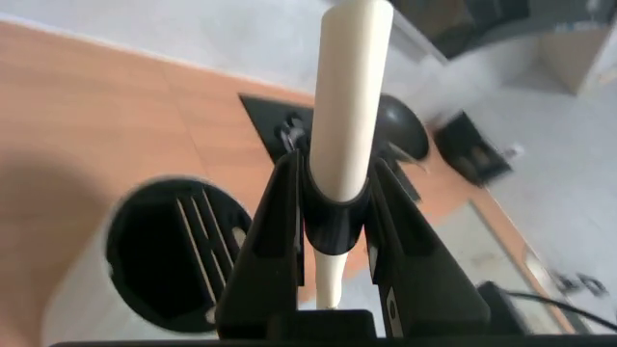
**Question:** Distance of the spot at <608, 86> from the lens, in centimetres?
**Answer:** Close to 154.1cm.

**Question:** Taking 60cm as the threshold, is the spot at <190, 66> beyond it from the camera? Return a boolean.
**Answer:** True

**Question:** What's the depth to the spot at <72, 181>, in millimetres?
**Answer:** The spot at <72, 181> sits about 419mm away.

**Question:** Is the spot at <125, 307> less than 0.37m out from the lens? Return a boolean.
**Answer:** True

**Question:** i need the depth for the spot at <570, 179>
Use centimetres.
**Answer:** 168.9cm.

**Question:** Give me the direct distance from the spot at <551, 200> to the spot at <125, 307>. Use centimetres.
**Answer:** Roughly 207.1cm in a straight line.

